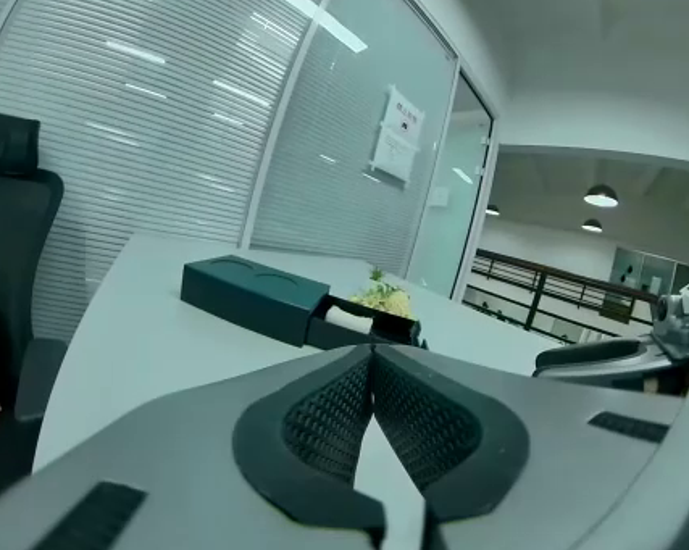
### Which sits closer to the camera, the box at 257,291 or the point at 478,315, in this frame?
The box at 257,291

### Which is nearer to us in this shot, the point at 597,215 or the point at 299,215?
The point at 299,215

